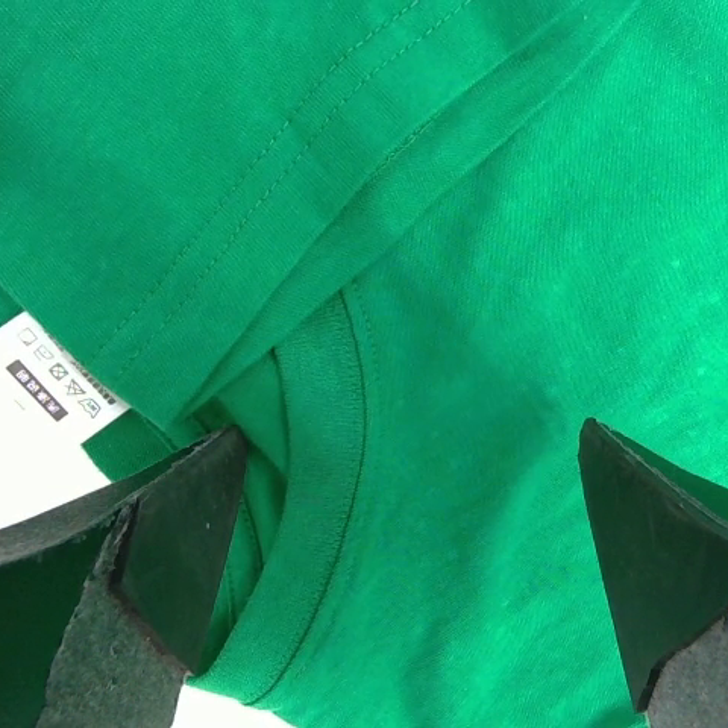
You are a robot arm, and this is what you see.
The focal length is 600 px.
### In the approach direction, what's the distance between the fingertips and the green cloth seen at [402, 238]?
Approximately 0.033m

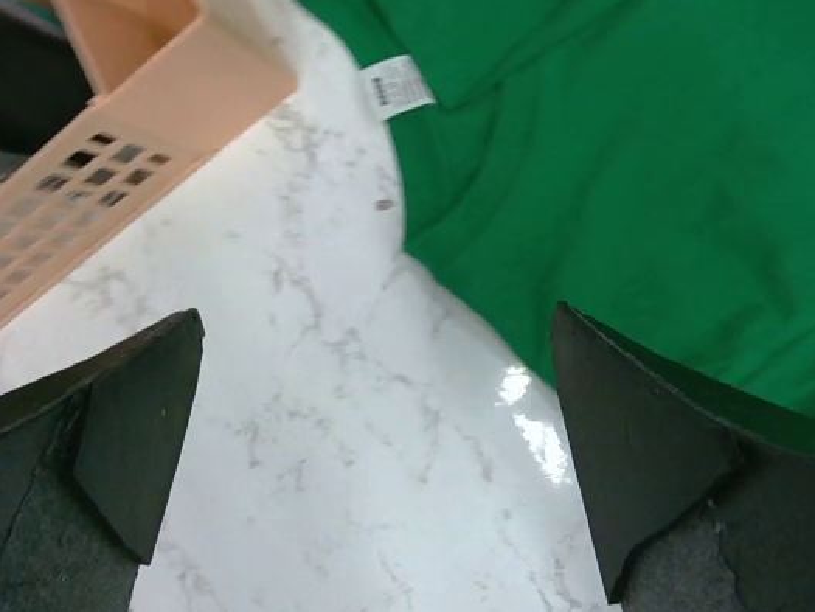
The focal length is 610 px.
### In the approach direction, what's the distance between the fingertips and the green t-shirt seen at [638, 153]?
Approximately 0.125m

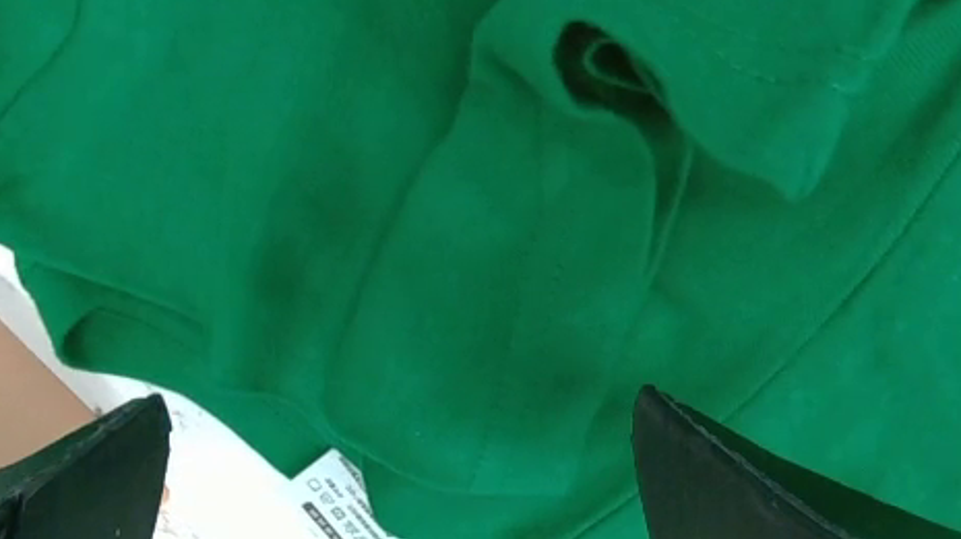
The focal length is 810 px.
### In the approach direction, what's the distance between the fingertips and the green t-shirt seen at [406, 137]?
Approximately 0.054m

